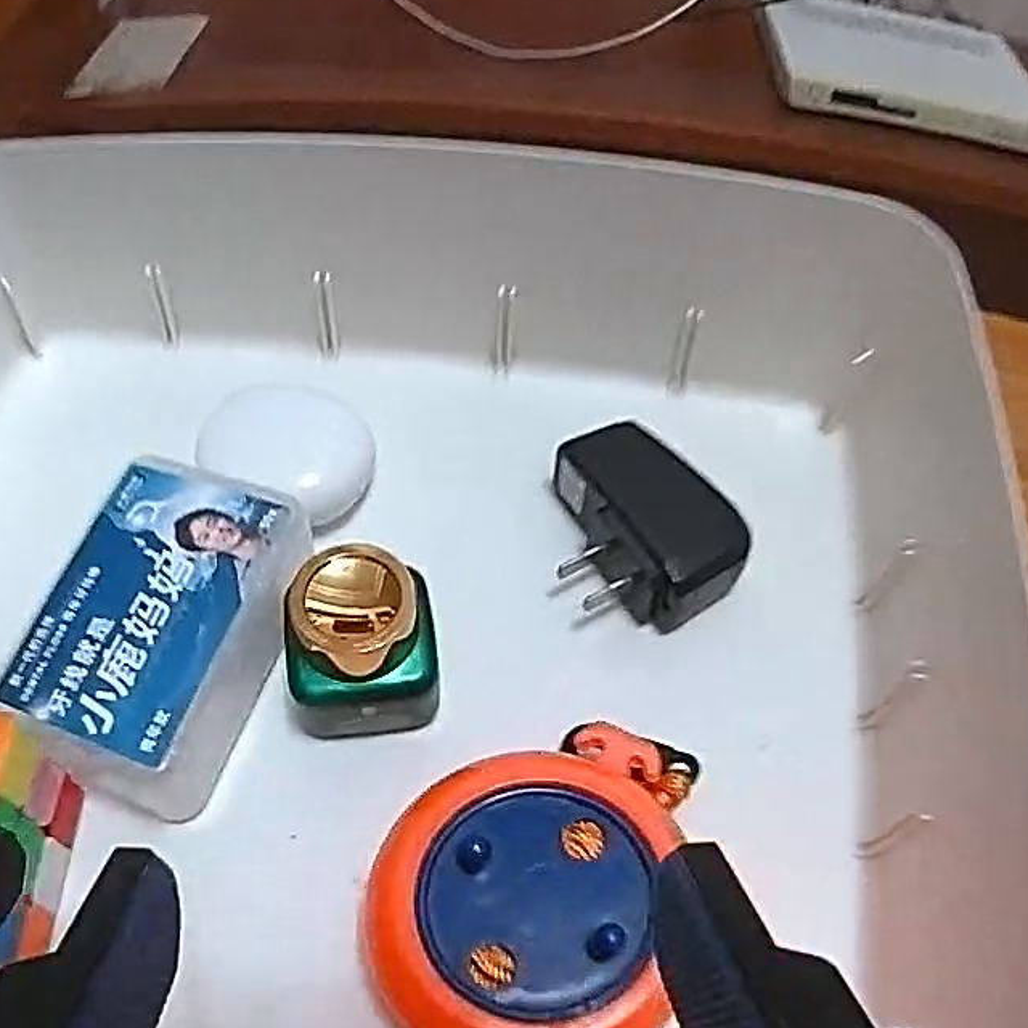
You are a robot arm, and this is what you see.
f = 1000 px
If the gripper were lined up over the gold cap at (x=358, y=648) but meant to reach the black plug charger, which way should it shift in the image, right or left?

Right.

Say someone nudges the blue-labelled floss box at (x=166, y=632) straight away from the middle of the picture. Would it slide left or right?

Left.

Going by the picture, should the gold cap at (x=358, y=648) be shifted left or right to make it less off-centre?

Right.

